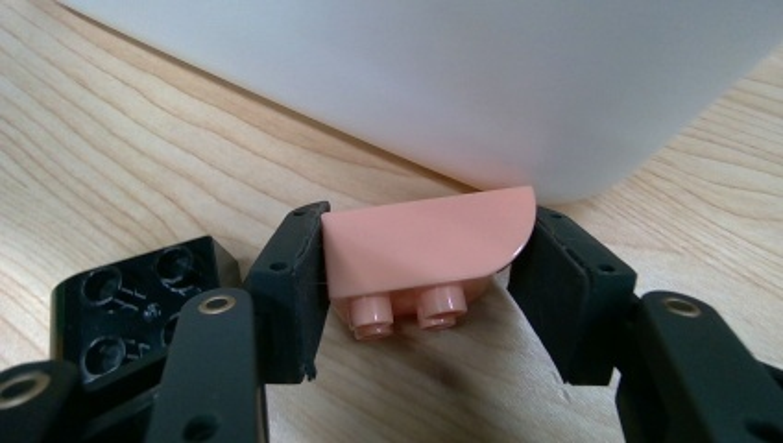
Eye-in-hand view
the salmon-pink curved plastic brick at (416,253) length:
1.5 inches
